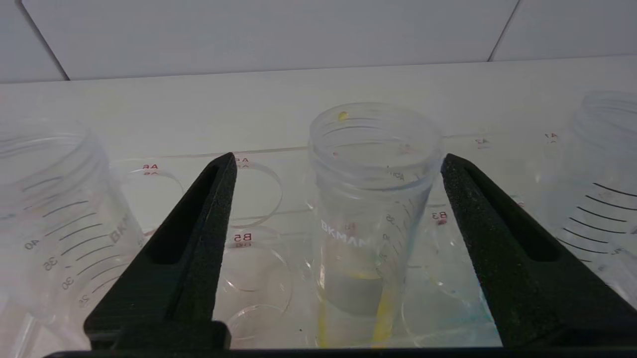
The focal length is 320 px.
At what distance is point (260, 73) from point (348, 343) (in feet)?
0.74

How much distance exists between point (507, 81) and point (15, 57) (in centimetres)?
41.6

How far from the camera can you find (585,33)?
0.30 metres

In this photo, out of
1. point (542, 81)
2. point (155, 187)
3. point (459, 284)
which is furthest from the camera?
point (542, 81)

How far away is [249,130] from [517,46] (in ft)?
0.86

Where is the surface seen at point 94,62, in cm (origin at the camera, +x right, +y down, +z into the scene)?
(-18.3, -9.4, 26.4)

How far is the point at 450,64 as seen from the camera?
0.30m

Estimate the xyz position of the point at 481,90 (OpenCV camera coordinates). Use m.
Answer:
(0.147, -0.076, 0.281)

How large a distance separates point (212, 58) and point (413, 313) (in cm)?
24.5

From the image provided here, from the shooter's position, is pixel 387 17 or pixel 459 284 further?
pixel 387 17

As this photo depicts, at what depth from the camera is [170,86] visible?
0.27 meters

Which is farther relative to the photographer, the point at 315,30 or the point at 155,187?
the point at 315,30

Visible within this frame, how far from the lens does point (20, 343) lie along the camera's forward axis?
14.9 cm

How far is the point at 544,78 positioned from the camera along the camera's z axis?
0.29 meters

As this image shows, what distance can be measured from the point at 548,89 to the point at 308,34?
0.719 ft

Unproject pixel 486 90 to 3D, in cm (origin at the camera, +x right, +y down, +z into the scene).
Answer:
(15.0, -7.5, 28.0)

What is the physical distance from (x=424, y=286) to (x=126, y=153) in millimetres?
210

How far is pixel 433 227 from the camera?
19.0 cm

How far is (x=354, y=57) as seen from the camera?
0.29m

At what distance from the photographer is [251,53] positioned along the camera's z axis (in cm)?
27.3

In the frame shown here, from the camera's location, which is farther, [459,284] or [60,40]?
[60,40]

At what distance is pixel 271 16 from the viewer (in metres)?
0.25

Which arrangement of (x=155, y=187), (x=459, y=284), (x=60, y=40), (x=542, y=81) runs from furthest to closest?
(x=542, y=81)
(x=60, y=40)
(x=155, y=187)
(x=459, y=284)
